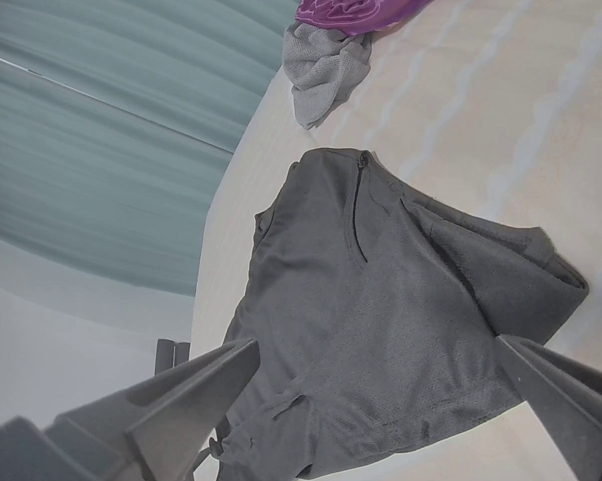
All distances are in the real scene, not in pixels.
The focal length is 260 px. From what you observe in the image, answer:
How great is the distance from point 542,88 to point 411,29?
21.6 cm

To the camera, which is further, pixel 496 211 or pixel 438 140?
pixel 438 140

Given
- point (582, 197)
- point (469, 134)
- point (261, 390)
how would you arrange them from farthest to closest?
1. point (261, 390)
2. point (469, 134)
3. point (582, 197)

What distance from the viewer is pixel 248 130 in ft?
3.879

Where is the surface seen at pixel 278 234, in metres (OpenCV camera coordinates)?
(-0.031, -0.008, 0.359)

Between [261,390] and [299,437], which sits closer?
[299,437]

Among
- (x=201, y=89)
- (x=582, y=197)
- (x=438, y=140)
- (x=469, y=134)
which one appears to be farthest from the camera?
(x=201, y=89)

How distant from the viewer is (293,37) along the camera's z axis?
32.1 centimetres

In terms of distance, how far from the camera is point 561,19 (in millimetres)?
75

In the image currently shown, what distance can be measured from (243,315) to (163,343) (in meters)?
2.227

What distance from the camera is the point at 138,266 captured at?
228.4 centimetres

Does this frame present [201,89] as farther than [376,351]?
Yes

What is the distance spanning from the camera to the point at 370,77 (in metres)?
0.283

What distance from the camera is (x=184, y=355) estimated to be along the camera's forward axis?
85.63 inches

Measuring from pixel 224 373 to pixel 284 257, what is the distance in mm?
251

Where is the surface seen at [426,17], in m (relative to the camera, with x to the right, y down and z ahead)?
(0.131, -0.261, 0.209)

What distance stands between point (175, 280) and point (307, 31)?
2.604 m

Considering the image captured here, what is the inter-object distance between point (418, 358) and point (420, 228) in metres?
0.081

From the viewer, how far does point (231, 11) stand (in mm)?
1097

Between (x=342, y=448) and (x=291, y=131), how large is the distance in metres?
0.486

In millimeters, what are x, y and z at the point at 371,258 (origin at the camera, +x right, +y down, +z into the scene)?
(52, 14, 189)

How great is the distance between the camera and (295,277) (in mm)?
311

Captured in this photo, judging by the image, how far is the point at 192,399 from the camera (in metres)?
0.068
